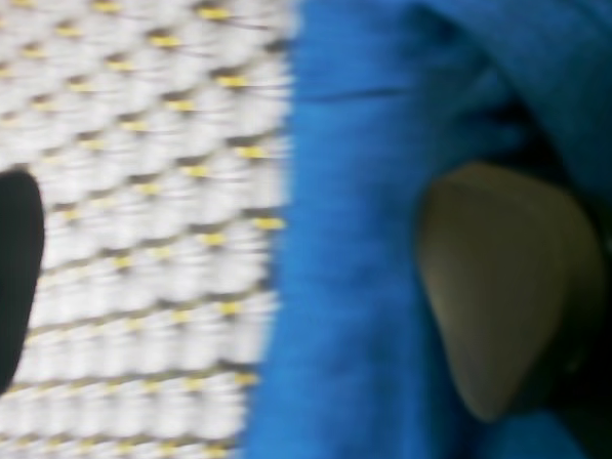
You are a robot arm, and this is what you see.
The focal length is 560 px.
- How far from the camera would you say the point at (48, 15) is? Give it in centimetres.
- The point at (48, 15) sits about 24.6 cm away.
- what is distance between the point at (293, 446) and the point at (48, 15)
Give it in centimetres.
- About 21.4 cm, straight-line.
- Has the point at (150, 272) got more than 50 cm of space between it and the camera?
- no
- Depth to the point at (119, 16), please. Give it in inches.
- Estimated at 8.8 in.
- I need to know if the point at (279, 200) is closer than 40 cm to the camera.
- yes
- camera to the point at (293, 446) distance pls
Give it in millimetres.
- Roughly 192 mm from the viewpoint.
